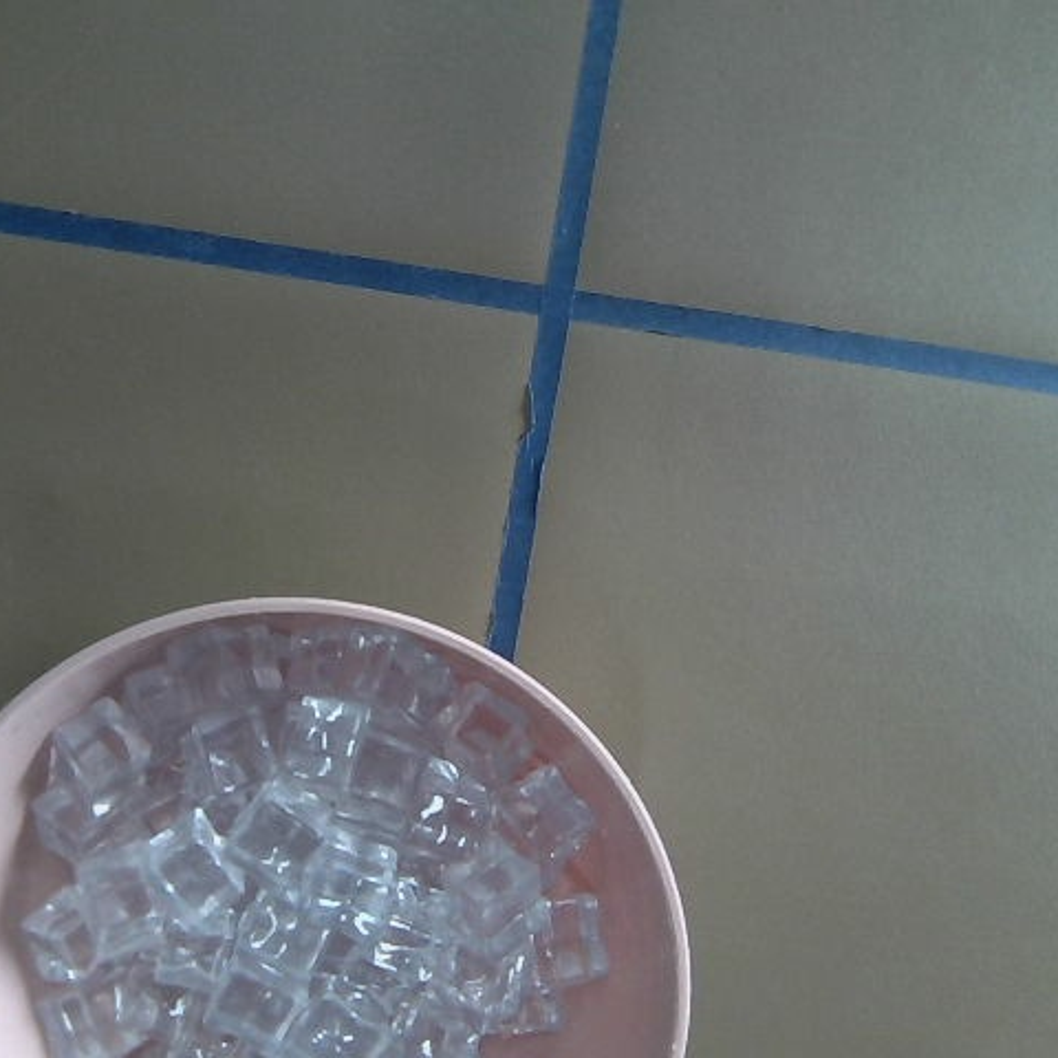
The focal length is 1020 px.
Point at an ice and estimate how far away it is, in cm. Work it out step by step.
Location: (58, 926)
Edge pixels: (49, 901), (70, 979)
Apparent size = √((70 - 49)² + (979 - 901)²) = 81 px
True size ≈ 2.4 cm
Depth = focal length × true size / apparent size = 1020 × 2.4 / 81 = 30.2 cm
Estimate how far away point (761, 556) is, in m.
0.348
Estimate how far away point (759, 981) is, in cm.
35.8
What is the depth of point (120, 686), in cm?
29.2
